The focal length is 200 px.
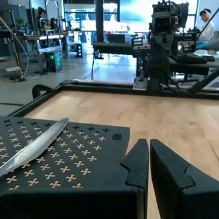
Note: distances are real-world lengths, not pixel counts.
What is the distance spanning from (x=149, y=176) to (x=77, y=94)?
1.650 ft

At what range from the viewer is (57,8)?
5531 mm

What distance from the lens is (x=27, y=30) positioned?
186.61 inches

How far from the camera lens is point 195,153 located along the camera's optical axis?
1.271ft

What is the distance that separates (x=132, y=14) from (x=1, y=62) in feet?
16.354

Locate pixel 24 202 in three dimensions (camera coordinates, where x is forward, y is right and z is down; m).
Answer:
(0.038, -0.016, 0.017)

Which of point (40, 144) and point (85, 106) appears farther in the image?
point (85, 106)

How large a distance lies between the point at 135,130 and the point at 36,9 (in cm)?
560.0

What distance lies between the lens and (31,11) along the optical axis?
4.913m

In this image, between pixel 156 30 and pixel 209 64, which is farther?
pixel 209 64

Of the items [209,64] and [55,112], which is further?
[209,64]

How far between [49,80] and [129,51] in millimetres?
3294

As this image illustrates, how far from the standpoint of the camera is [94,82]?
83.2cm

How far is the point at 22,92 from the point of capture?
11.612 feet

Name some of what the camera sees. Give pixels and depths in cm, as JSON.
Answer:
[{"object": "thin blue-and-white stick", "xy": [12, 160], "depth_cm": 15.0}]

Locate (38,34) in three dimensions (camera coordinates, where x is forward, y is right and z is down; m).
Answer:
(4.803, -1.646, -1.763)

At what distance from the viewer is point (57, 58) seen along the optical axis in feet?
16.498

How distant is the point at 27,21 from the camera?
493.4 cm
